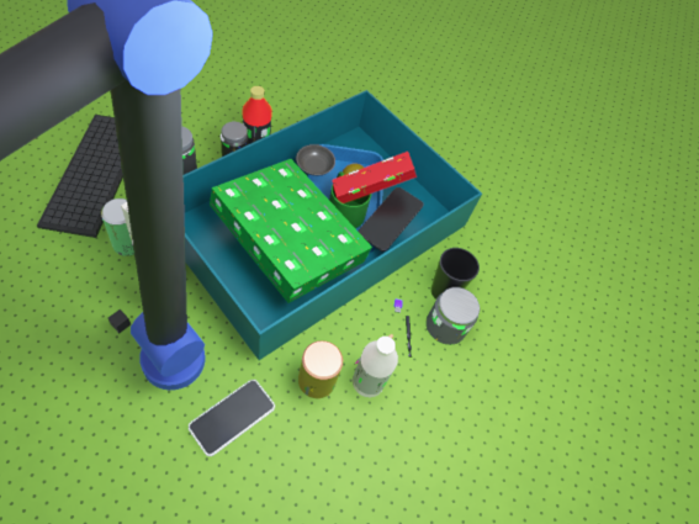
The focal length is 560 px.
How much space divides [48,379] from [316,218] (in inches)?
23.71

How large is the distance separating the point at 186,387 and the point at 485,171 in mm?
917

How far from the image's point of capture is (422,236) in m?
1.21

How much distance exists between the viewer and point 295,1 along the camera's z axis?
5.811 feet

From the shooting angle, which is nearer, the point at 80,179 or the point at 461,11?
the point at 80,179

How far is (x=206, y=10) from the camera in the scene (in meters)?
1.69

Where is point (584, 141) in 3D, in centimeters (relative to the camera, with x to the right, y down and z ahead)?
(65.0, -33.6, 159.8)

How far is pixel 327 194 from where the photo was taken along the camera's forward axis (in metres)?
1.35

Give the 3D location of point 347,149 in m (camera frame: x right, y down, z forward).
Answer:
(-0.007, -0.278, 1.384)

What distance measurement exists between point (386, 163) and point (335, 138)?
0.28 metres

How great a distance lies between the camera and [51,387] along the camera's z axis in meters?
1.01

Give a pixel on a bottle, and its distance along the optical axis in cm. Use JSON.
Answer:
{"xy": [375, 368], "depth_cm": 99.2}

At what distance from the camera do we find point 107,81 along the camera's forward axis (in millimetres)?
485

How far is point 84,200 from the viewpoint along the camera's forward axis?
4.020ft

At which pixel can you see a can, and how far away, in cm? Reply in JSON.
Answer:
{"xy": [319, 369], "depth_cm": 99.4}

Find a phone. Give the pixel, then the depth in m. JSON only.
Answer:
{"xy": [231, 417], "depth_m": 1.025}

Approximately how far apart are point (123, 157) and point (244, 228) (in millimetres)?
503

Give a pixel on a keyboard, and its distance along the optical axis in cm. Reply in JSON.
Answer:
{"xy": [86, 183], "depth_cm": 125.0}

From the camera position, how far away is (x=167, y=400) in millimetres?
1031
